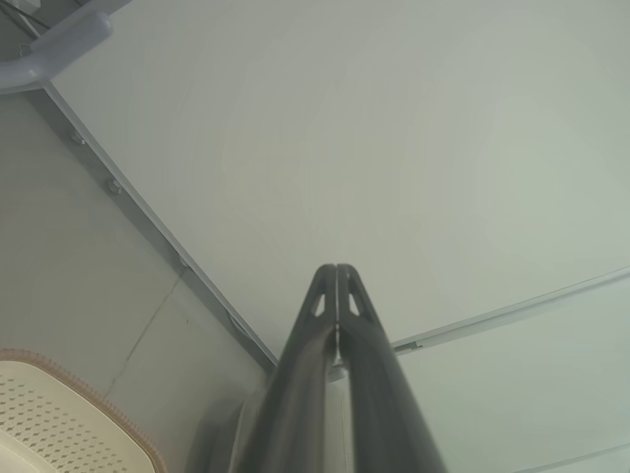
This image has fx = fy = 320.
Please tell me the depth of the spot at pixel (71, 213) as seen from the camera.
0.646 m.
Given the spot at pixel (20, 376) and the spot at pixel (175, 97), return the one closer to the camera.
The spot at pixel (20, 376).
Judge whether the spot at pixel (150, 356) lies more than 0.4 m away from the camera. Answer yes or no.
Yes.
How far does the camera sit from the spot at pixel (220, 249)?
0.789 m.
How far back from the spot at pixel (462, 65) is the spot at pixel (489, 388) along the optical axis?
0.468 m.
